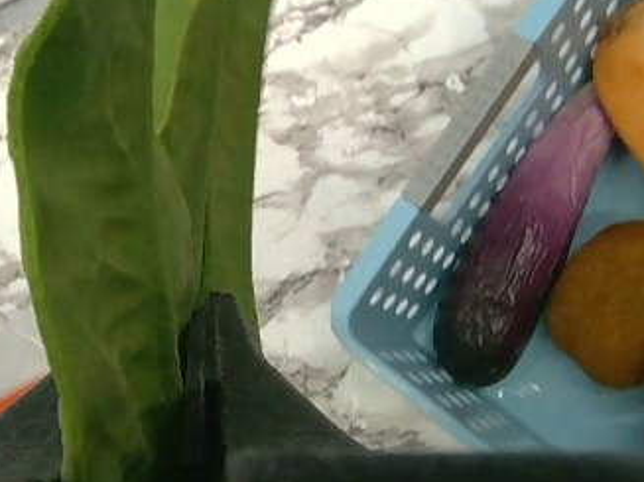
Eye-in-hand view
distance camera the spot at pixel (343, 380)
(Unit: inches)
Around 16.2 inches.
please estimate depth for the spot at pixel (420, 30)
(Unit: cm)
43.2 centimeters or so.
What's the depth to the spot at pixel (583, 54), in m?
It's roughly 0.364 meters from the lens.
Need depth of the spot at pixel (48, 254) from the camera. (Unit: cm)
Somewhere near 6.3 centimeters.
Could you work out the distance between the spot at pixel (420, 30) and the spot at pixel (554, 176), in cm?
Straight line: 12.5 centimeters.
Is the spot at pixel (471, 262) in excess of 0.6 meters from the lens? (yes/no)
No
